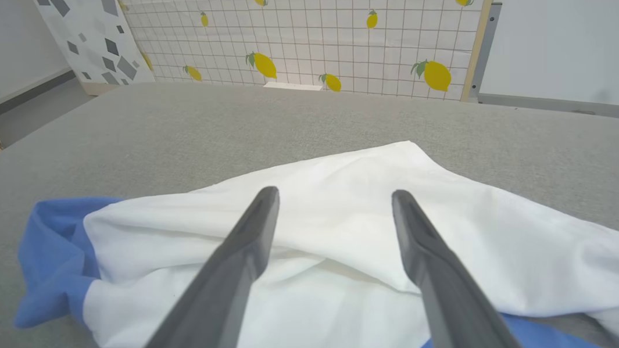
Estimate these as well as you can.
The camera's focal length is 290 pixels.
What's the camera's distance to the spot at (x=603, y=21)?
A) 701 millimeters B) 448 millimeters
A

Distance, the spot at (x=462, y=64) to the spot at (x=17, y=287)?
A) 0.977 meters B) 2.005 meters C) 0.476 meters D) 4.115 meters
A

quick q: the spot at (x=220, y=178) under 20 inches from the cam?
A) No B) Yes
B

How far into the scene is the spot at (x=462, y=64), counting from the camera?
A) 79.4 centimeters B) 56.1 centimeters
A

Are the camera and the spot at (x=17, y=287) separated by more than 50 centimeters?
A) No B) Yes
A

